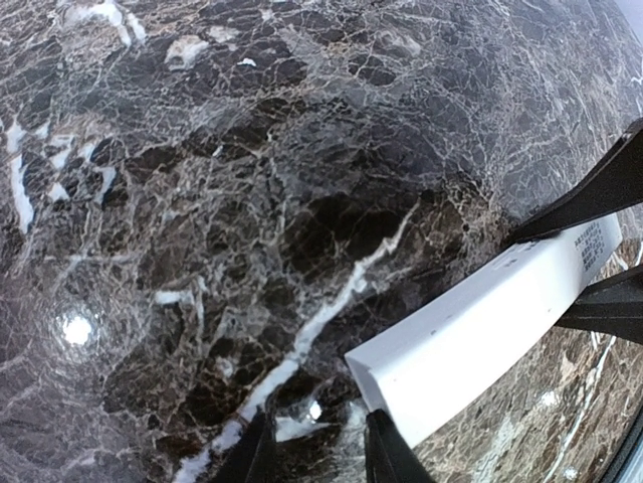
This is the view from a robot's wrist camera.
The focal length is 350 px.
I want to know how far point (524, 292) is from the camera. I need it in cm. 10 cm.
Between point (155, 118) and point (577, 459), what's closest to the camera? Point (155, 118).
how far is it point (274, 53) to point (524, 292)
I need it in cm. 12 cm.
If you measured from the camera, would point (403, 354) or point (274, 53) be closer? Point (403, 354).
